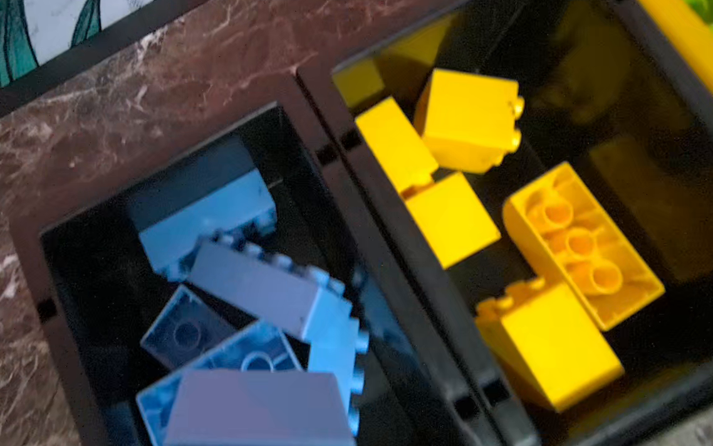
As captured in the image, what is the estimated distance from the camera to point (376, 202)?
0.493 ft

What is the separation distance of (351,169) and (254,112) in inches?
1.60

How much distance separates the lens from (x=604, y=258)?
221mm

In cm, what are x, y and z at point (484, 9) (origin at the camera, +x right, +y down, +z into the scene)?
(4.9, -8.1, 19.1)

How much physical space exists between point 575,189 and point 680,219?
3.8 cm

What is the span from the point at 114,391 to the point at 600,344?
0.192 meters

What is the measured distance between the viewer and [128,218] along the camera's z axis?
0.159m

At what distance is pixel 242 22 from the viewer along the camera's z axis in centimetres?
24.6

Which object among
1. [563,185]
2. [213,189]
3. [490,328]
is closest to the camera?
[213,189]

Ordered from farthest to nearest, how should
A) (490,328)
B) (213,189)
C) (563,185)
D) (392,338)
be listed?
(563,185) → (490,328) → (213,189) → (392,338)

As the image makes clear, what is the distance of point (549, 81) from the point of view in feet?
0.720

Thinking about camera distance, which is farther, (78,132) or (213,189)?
(78,132)

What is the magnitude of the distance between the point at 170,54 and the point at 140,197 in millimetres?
123

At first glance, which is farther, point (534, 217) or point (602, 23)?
point (534, 217)

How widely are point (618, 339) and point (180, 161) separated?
21.2cm

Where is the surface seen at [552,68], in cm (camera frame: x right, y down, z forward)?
(8.3, -6.4, 21.4)

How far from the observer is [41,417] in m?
0.185

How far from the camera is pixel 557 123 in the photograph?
0.745 feet

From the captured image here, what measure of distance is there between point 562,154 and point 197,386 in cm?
20.8

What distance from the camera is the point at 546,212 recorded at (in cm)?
22.6

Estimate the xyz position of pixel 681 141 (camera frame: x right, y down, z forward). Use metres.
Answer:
(0.111, -0.027, 0.183)

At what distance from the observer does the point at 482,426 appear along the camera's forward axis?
139mm

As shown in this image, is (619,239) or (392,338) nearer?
(392,338)
